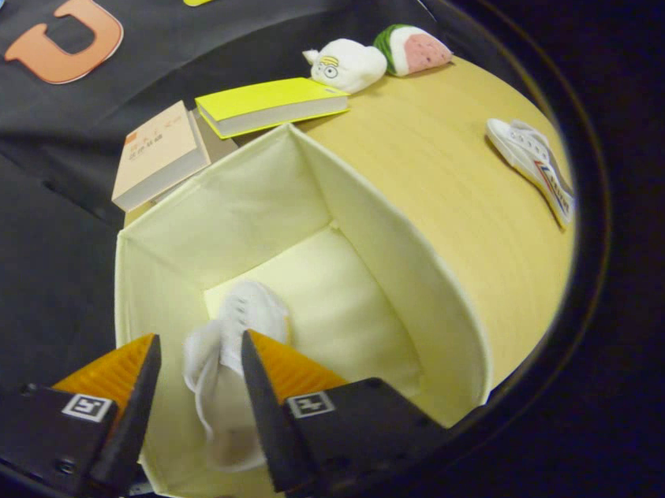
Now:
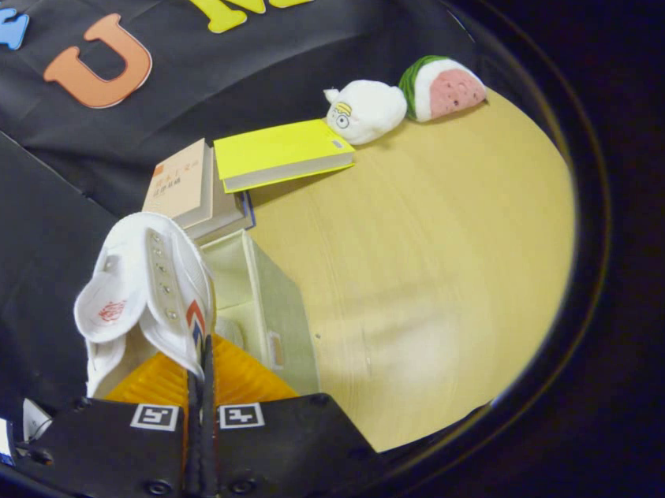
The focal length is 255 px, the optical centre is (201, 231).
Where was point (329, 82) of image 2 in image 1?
[304, 47]
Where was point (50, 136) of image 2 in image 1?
[5, 120]
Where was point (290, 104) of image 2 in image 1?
[265, 69]
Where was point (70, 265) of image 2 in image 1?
[30, 266]
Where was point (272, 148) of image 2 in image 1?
[263, 97]
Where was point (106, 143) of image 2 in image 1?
[67, 121]
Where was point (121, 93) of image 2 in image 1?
[86, 66]
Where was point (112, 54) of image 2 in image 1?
[81, 28]
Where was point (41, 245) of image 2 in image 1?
out of view
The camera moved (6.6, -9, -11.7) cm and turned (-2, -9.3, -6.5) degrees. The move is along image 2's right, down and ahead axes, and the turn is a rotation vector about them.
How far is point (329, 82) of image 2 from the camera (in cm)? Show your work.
Match in image 1: (304, 47)
Lens distortion: too large to triangulate
Estimated depth ≈ 51.2 cm
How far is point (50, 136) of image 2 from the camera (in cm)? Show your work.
Match in image 1: (5, 120)
Lens distortion: too large to triangulate
Estimated depth ≈ 70.2 cm
